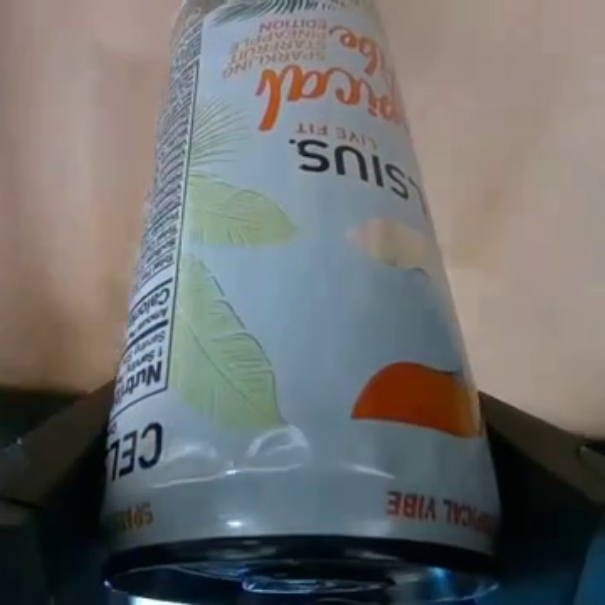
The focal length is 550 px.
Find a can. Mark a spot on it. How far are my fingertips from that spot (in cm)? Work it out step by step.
Where the fingertips would meet: at (289, 403), depth ≈ 11.0 cm
Can: at (299, 484), depth ≈ 6.2 cm
Ahead = object depth - fingertip depth = 6.2 - 11.0 = -4.8 cm
Right of the fingertips ≈ -0.3 cm
Down from the fingertips ≈ 0.1 cm
Total distance = √(ahead² + right² + down²) = √((-4.8)² + (-0.3)² + 0.1²) = 4.8 cm
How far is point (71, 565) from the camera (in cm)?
7.1
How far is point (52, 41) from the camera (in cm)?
19.7
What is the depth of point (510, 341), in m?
0.281
